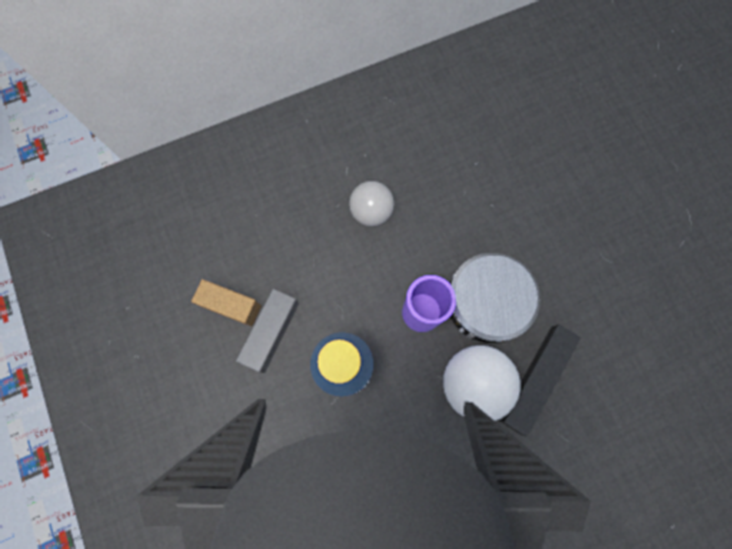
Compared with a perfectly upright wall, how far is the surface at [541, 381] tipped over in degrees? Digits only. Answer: 90
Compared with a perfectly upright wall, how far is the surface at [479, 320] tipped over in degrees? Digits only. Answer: 89
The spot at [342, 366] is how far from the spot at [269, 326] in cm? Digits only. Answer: 12.8
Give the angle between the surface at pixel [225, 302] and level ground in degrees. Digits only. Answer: 0
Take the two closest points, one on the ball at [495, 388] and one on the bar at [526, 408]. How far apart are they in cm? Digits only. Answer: 0.7
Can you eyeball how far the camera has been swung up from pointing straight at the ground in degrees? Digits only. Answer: 14
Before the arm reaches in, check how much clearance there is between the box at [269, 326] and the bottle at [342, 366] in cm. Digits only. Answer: 4.5
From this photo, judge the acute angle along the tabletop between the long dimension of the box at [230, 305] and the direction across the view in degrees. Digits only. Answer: 21
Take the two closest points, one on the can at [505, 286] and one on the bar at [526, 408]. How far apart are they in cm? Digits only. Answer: 2.4
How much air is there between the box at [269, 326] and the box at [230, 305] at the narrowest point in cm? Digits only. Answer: 0.8
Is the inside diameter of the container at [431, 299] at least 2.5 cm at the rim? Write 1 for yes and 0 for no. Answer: 1
